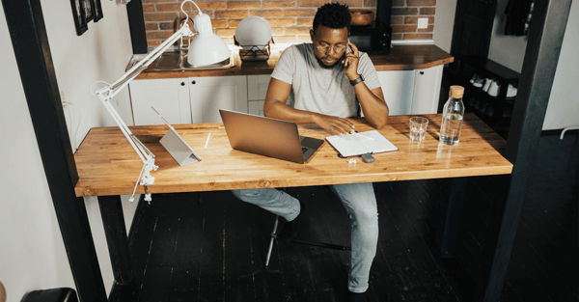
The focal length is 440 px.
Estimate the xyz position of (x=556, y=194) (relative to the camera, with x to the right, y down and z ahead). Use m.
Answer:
(1.81, 0.29, 3.00)

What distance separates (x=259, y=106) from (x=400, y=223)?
4.14 feet

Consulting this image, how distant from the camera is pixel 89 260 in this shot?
5.54 ft

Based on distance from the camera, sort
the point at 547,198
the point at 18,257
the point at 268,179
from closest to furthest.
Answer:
the point at 18,257 → the point at 268,179 → the point at 547,198

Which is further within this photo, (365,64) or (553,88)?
(553,88)

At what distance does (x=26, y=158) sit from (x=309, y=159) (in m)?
0.99

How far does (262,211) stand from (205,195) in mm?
460

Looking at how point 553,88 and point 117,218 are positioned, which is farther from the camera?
point 553,88

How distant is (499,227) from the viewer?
186cm

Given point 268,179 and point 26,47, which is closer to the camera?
point 26,47

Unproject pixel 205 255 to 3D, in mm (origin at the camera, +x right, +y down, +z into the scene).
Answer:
(-465, 574, 2438)

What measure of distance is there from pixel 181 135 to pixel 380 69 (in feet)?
5.45

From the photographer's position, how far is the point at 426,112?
3.38 m

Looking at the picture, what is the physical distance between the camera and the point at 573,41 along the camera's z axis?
3.54m

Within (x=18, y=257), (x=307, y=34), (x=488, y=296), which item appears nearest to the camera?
(x=18, y=257)

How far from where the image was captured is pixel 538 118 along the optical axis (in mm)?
1664

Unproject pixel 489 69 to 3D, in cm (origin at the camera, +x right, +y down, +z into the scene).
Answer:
(188, -76, 416)

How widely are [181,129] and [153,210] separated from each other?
3.26 ft

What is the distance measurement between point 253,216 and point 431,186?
127 centimetres

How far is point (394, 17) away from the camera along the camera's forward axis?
3541 millimetres

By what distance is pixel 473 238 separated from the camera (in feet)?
8.47

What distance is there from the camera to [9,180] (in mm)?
1300

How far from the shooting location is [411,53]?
11.1 ft
